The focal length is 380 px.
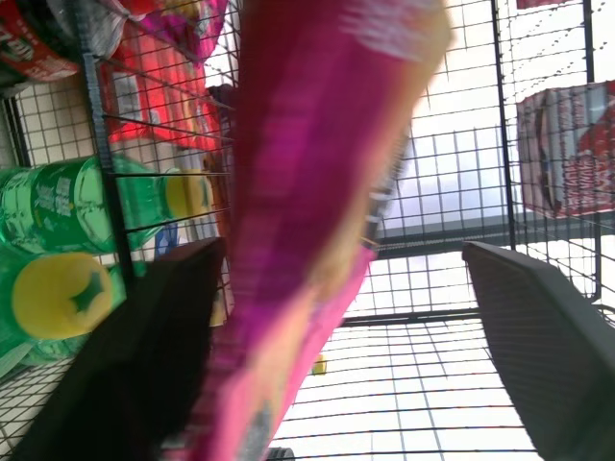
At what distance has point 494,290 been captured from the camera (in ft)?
0.280

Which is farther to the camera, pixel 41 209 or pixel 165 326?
pixel 41 209

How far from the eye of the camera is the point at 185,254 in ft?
0.270

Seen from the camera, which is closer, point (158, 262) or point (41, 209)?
point (158, 262)

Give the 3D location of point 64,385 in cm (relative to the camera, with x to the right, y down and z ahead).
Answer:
(-3.6, 2.3, 5.6)

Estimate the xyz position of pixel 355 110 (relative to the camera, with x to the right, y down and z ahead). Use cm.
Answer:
(1.0, -2.3, 7.4)

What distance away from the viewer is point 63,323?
5.54 inches

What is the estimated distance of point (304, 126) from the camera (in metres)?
0.073

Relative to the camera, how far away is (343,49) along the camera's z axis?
2.71 inches

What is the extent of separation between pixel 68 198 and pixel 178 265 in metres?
0.173

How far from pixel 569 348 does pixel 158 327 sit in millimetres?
69

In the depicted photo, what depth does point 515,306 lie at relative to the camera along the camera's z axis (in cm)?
7.7

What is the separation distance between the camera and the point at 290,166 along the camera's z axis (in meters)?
0.075

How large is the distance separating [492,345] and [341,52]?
2.88 inches

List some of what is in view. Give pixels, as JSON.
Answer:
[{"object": "pink bag", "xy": [307, 192]}]

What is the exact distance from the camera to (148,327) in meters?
0.062

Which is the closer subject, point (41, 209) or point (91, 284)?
point (91, 284)

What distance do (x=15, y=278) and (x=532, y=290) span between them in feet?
0.540
